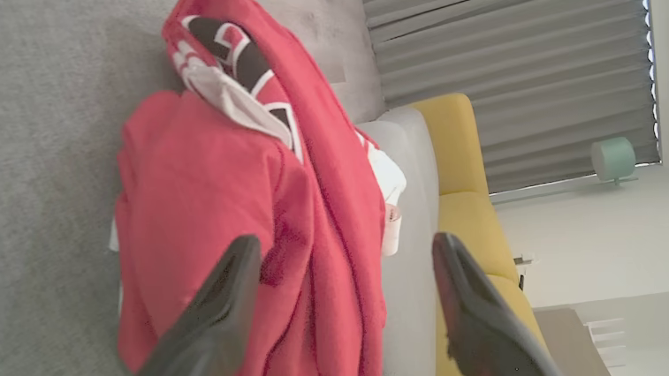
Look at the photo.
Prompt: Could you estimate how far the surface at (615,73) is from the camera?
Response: 322 cm.

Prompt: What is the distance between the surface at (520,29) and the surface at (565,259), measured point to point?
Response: 191 cm.

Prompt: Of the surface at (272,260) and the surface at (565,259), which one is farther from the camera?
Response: The surface at (565,259).

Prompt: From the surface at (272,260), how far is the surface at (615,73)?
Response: 385 cm.

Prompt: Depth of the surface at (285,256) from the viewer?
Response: 14 cm.

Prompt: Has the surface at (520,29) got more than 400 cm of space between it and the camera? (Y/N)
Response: N.

